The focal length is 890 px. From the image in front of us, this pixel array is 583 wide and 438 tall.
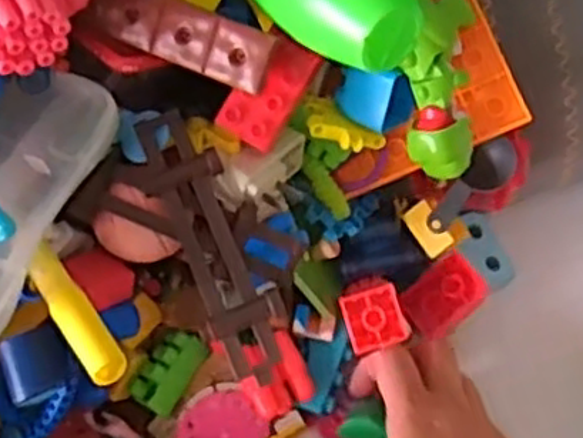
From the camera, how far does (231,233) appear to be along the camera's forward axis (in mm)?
461

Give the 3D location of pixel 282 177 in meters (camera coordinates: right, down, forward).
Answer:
(-0.005, -0.023, 0.488)

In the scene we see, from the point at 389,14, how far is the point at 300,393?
0.766 ft

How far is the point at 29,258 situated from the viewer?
0.427 meters

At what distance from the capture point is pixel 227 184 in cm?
47.2

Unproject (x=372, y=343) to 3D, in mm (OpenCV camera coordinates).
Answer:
(47, 70, 529)

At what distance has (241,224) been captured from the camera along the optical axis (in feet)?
1.524

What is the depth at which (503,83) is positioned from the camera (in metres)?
0.512

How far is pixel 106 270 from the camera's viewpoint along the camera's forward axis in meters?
0.492

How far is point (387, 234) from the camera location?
1.874 feet

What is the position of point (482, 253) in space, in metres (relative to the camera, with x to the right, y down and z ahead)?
(0.125, 0.021, 0.590)

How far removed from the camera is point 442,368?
1.704ft

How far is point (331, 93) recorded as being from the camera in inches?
20.40
